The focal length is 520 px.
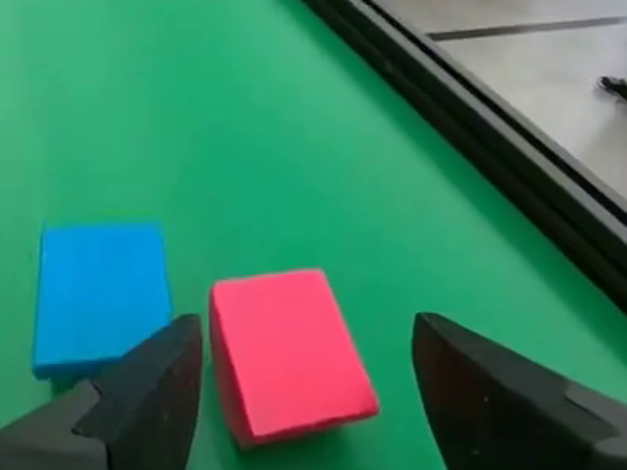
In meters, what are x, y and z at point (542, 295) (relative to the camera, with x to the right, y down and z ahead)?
(0.073, 0.020, 0.175)

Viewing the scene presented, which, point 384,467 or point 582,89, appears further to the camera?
point 582,89

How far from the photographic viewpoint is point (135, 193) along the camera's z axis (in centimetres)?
16.7

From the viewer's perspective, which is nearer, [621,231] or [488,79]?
[621,231]

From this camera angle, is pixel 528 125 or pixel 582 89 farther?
pixel 582 89

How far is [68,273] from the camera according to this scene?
11.5 centimetres

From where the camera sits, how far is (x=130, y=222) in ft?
0.521

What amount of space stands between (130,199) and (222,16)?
0.450 ft

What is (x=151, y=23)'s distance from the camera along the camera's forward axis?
0.243 metres

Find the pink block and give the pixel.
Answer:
(286, 353)

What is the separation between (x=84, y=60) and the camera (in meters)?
0.213

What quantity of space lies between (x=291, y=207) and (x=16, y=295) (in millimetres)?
90

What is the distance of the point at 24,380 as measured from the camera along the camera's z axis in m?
0.117

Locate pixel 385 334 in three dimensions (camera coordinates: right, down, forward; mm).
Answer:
(20, 29, 151)

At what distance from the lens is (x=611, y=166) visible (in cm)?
183.1

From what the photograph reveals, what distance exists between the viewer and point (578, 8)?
9.019 feet

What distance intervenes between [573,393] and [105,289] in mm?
93

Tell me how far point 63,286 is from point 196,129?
3.92 inches
